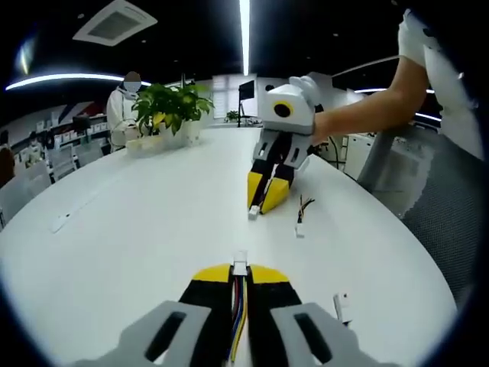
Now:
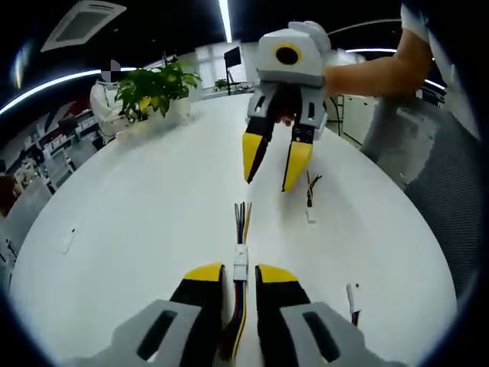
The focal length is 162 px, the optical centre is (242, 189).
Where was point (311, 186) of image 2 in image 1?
[303, 208]
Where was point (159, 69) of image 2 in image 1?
[177, 89]
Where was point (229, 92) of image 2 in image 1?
[239, 125]
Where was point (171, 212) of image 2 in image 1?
[168, 215]
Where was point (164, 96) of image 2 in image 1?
[177, 116]
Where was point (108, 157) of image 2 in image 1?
[115, 162]
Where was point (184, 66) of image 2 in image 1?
[200, 91]
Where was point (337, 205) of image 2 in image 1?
[327, 224]
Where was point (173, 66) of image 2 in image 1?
[190, 88]
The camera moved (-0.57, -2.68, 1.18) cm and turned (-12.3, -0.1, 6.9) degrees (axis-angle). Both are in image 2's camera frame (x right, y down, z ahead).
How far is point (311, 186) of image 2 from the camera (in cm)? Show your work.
Same point in image 1: (303, 208)
Lens distortion: small
Without the rotation = (303, 208) rotated by (12.3, 0.1, -6.9) degrees = (303, 166)
Shift in y = 166 - 186 = -20 px
Pixels from centre = 166 - 189 = -23 px
Depth = (focal length * move down - pixels from centre * move ahead) / shift = (162 * (-2.68) - (-23) * 1.18) / (-20) = (-434.16 - (-27.14)) / (-20) = -407.02 / (-20) = 20.4 cm
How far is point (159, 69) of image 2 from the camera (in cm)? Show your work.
Same point in image 1: (177, 89)
Lens distortion: too large to triangulate
Estimated depth: about 43.8 cm
